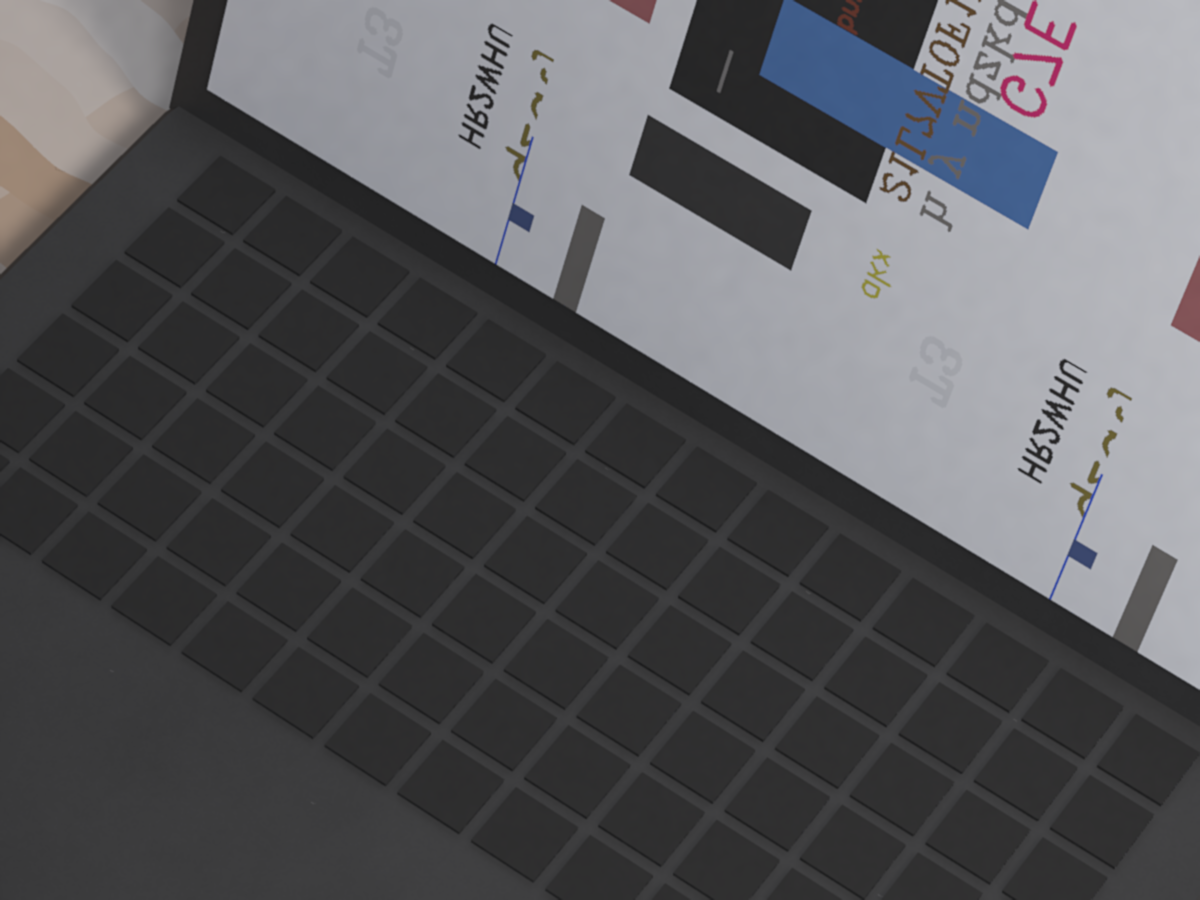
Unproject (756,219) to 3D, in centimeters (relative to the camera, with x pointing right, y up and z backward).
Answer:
(3.4, 4.9, -95.7)

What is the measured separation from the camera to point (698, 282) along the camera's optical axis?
0.973 metres

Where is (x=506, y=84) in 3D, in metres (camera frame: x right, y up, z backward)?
(-0.020, 0.080, -0.977)

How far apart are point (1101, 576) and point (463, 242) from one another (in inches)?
6.50

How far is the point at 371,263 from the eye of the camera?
1010 mm

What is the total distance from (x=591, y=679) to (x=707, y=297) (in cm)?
8.9

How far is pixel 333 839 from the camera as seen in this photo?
0.925m

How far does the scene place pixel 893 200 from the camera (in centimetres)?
93.5

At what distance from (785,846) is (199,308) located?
7.32 inches

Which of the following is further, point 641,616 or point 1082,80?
point 641,616

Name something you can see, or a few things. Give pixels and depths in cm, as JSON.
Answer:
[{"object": "laptop", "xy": [616, 461], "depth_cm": 98.3}]

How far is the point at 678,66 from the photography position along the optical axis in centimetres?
94.9

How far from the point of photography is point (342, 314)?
100.1 cm

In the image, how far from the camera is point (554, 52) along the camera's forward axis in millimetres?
966

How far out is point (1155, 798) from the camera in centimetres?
94.2

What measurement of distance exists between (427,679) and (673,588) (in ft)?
0.193

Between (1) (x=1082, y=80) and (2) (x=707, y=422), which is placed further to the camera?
(2) (x=707, y=422)
